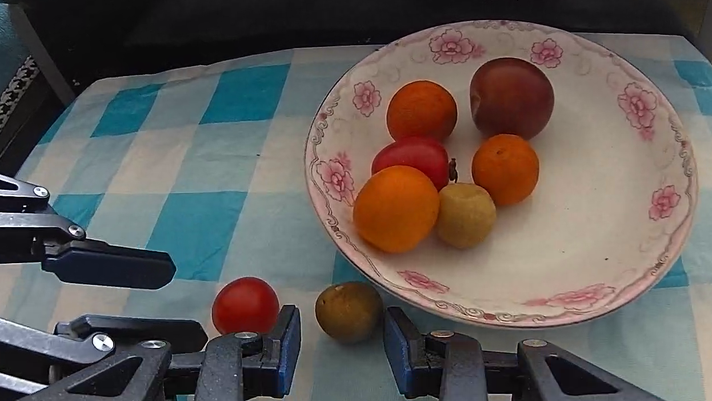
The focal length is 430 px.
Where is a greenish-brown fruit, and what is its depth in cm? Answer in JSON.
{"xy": [348, 311], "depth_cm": 15.7}
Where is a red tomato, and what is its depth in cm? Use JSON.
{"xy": [245, 304], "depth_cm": 15.0}
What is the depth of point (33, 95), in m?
0.373
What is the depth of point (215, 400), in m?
0.067
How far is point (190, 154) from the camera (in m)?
0.258
